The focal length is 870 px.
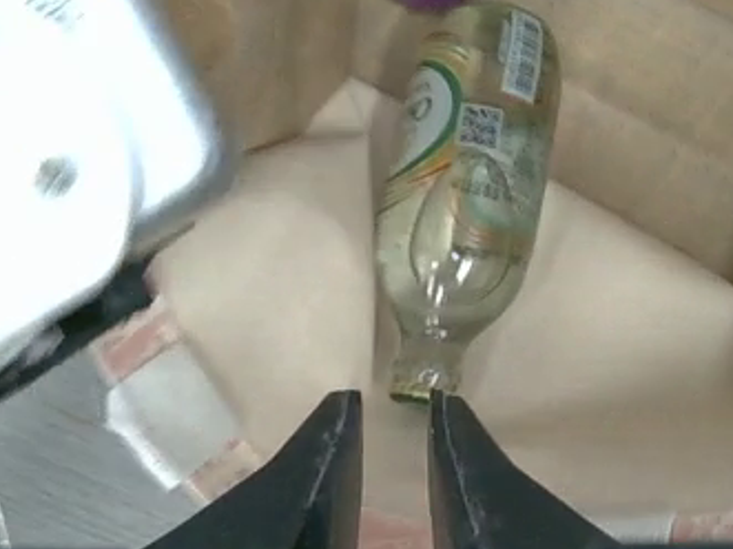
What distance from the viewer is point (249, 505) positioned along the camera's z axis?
9.3cm

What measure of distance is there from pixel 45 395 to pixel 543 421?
0.22 metres

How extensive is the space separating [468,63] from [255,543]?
11.39 inches

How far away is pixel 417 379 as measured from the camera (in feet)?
1.09

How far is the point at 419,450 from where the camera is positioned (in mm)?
323

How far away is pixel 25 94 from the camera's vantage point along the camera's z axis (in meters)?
0.11

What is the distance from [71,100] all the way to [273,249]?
18.6 centimetres

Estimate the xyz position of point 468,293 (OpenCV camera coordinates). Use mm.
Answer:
(40, 7, 335)

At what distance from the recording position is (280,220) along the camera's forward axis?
29.7 centimetres

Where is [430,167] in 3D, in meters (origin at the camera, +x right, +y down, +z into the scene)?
(0.025, -0.041, 0.335)

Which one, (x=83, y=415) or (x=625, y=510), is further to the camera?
(x=83, y=415)

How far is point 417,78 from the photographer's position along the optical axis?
0.36 metres

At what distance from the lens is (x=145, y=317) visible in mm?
269

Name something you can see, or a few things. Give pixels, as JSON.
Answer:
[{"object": "clear glass bottle", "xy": [461, 187]}]

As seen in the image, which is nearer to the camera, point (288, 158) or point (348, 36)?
point (288, 158)

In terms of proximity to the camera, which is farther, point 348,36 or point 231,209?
point 348,36

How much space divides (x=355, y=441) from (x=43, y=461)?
0.995 feet

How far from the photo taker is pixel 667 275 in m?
0.37
